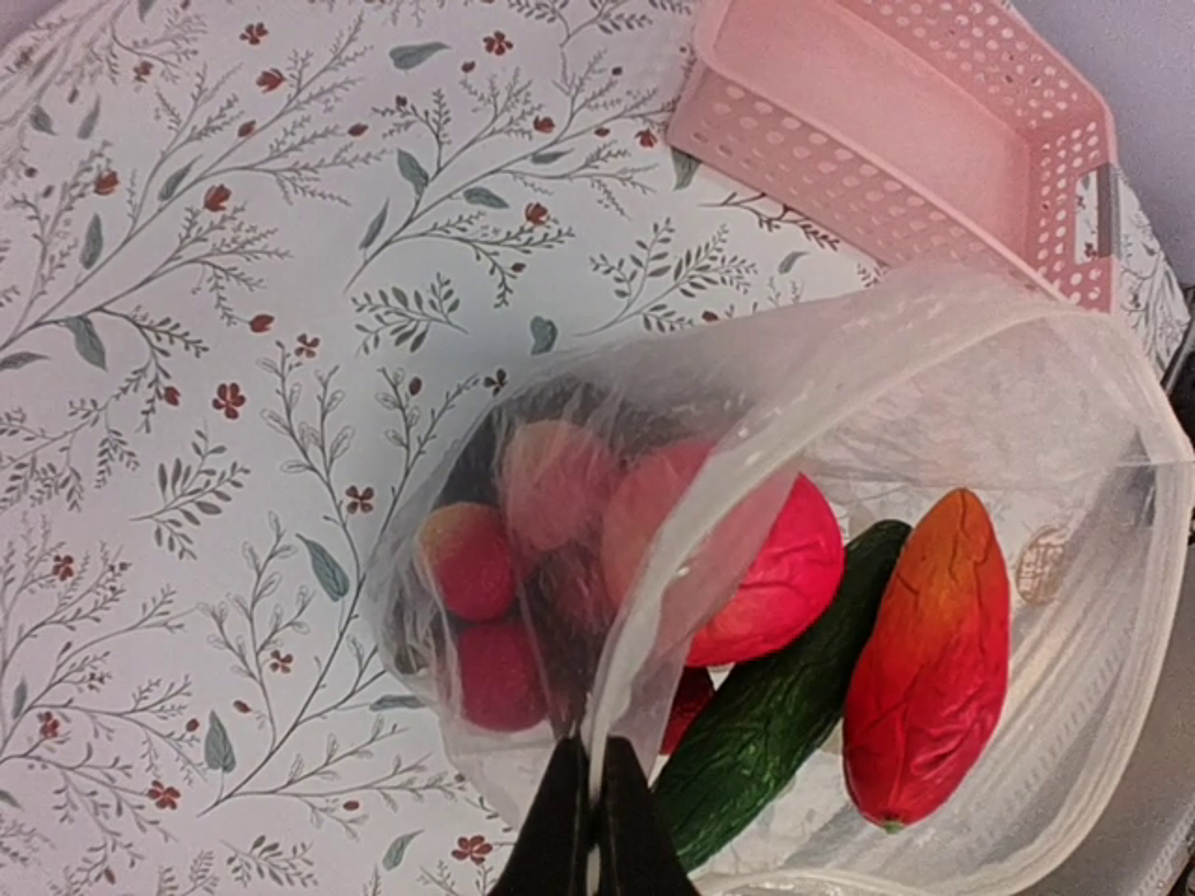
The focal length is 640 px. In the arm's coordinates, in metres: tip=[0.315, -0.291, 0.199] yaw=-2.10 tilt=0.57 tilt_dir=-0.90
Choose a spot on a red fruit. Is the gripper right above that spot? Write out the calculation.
Red fruit: pixel (471, 579)
Where the gripper would land: (523, 633)
Error right in the picture ≈ -0.015 m
Error up in the picture ≈ 0.016 m
Picture right, in the arm's axes = (cos(yaw), sin(yaw)) = (cos(-2.10), sin(-2.10)) = (-0.505, -0.863)
Picture up, in the arm's axes = (-sin(yaw), cos(yaw)) = (0.863, -0.505)
Move = error right × picture right + error up × picture up = -0.015 × (-0.505, -0.863) + 0.016 × (0.863, -0.505) = (0.021, 0.005) m
New position = tip + move = (0.315, -0.291) + (0.021, 0.005) = (0.336, -0.286) m
Length of the move = √(0.021² + 0.005²) = 0.022 m
Lined up (within 0.02 m)? 0.022 ≥ 0.02, so no
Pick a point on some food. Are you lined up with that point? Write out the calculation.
Food: pixel (930, 672)
Where the gripper would land: (523, 633)
Error right in the picture ≈ 0.102 m
Error up in the picture ≈ -0.008 m
Picture right, in the arm's axes = (cos(yaw), sin(yaw)) = (cos(-2.10), sin(-2.10)) = (-0.505, -0.863)
Picture up, in the arm's axes = (-sin(yaw), cos(yaw)) = (0.863, -0.505)
Move = error right × picture right + error up × picture up = 0.102 × (-0.505, -0.863) + (-0.008) × (0.863, -0.505) = (-0.058, -0.084) m
New position = tip + move = (0.315, -0.291) + (-0.058, -0.084) = (0.257, -0.375) m
Length of the move = √((-0.058)² + (-0.084)²) = 0.102 m
Lined up (within 0.02 m)? 0.102 ≥ 0.02, so no
